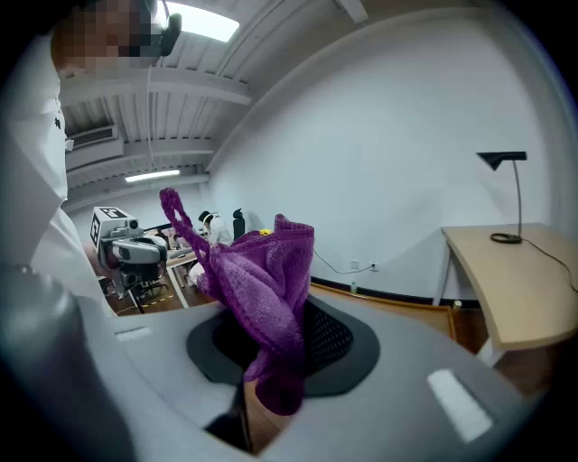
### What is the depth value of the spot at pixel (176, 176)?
Roughly 9.6 ft.

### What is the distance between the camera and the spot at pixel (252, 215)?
Depth: 7.3 ft.

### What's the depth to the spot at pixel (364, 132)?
It's about 2.8 ft away.

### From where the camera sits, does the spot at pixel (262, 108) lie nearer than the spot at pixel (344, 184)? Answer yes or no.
no

